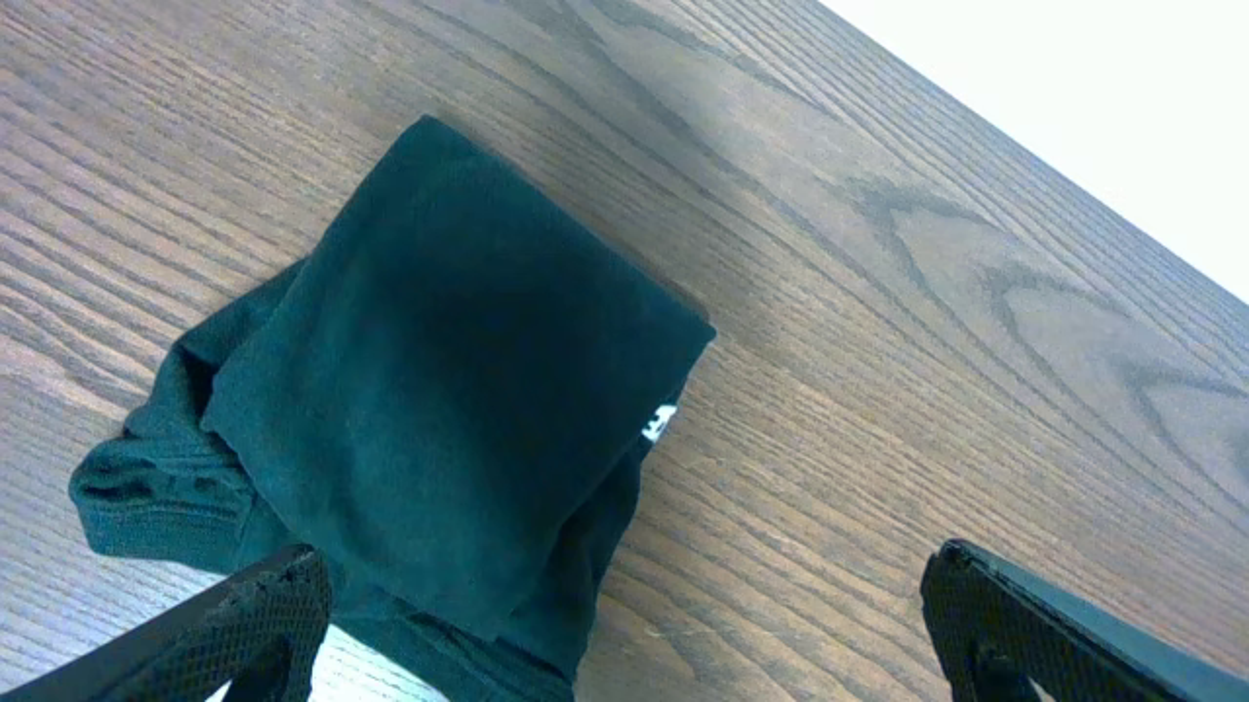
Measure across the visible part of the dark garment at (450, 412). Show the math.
True size ≈ 16.9 cm
Endpoints: (214, 314), (636, 489)
Apparent size = √((636 − 214)² + (489 − 314)²) = 457 px
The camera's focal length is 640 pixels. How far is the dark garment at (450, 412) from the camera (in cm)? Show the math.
Depth = focal length × true size ÷ apparent size = 640 × 16.9 ÷ 457 = 23.7 cm
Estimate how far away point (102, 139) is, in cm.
23.9
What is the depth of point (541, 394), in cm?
23.9
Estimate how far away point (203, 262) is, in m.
0.240
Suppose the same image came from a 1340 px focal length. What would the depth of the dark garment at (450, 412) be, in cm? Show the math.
Depth = focal length × true size ÷ apparent size = 1340 × 16.9 ÷ 457 = 49.6 cm
